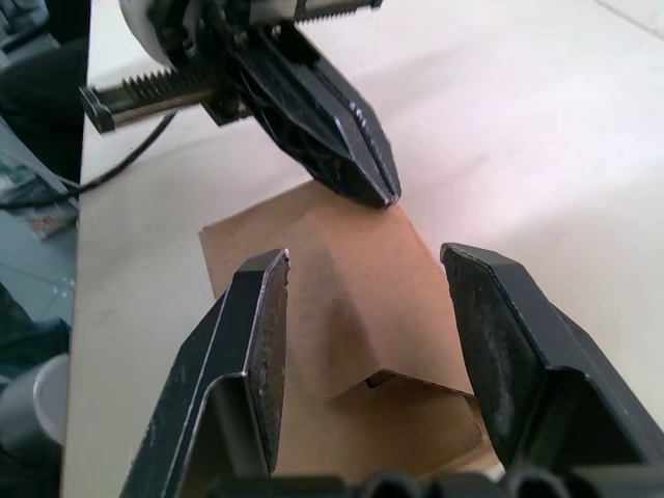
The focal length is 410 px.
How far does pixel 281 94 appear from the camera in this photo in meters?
0.13

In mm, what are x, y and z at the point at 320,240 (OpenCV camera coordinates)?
(-2, -2, 122)

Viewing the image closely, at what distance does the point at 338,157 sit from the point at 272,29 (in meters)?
0.06

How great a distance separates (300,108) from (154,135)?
0.21 metres

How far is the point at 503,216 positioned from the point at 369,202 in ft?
0.31

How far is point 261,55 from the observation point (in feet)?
0.45

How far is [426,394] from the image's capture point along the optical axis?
3.74 inches

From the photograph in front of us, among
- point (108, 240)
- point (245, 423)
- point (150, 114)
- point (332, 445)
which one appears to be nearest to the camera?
point (245, 423)

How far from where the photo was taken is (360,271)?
0.374 feet

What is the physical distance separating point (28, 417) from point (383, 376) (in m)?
0.33

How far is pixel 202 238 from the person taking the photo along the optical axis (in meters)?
0.14

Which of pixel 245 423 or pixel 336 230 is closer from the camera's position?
pixel 245 423

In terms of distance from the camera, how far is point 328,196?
0.13 meters

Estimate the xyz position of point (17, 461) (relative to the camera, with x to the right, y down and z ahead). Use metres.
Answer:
(-0.232, 0.161, 0.303)

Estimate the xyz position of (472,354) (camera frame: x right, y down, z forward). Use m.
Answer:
(0.030, 0.022, 0.083)

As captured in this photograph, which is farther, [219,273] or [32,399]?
[32,399]

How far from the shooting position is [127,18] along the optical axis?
153 mm

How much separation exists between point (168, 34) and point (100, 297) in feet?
0.51

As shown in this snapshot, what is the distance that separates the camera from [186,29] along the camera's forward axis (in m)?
0.15

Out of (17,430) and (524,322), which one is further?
(17,430)

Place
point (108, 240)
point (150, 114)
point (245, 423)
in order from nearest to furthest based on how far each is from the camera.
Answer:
point (245, 423)
point (150, 114)
point (108, 240)

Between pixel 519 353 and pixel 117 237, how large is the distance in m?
0.25

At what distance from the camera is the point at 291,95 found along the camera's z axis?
129 millimetres
